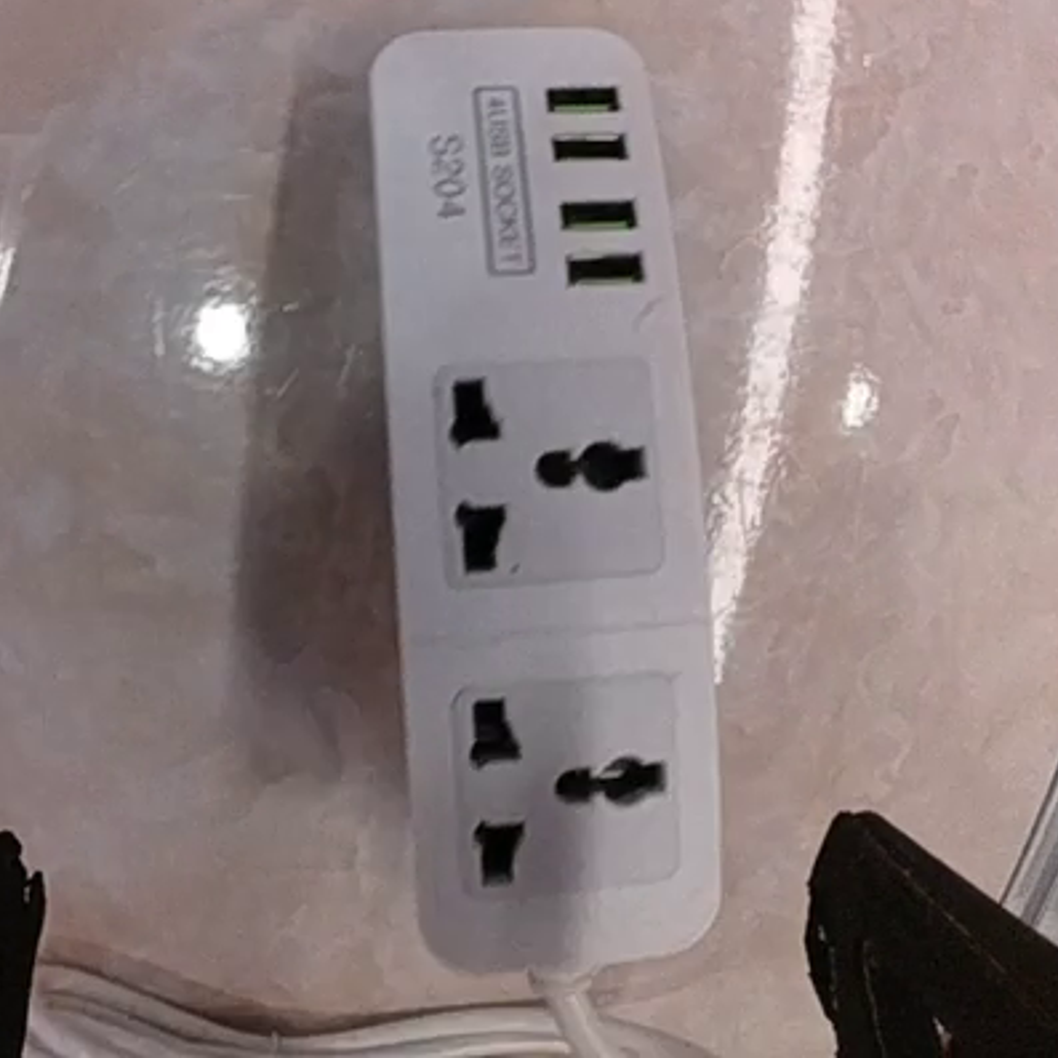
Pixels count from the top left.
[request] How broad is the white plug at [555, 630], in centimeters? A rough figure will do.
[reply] Approx. 5 cm
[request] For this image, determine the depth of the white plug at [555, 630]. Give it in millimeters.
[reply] Approx. 142 mm
